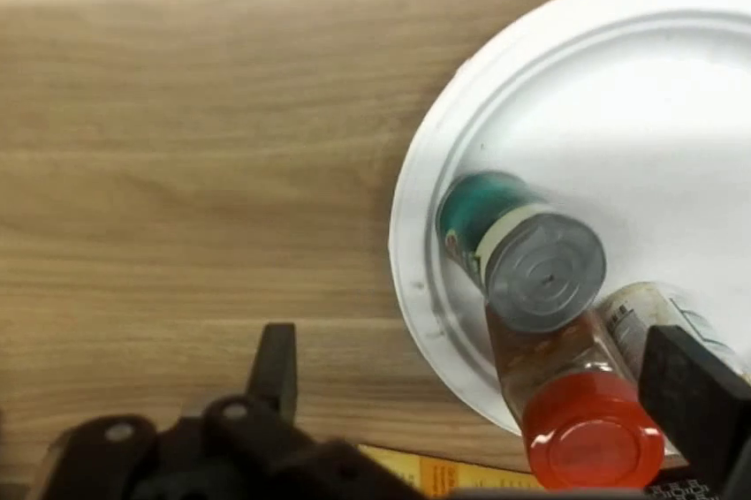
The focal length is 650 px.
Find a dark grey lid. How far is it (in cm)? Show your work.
Position in the image: (548, 259)
Opposite edges: (500, 318), (589, 229)
Apparent size = sqrt((589 - 500)**2 + (318 - 229)**2) = 126 px
Physical size ~ 4.3 cm
Depth = focal length * physical size / apparent size = 650 * 4.3 / 126 = 22.2 cm
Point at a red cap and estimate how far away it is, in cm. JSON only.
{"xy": [591, 433], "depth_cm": 21.0}
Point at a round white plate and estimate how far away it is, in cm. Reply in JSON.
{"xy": [689, 97], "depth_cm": 26.6}
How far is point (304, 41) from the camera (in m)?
0.277
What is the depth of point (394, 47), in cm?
27.4
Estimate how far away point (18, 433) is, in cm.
37.6
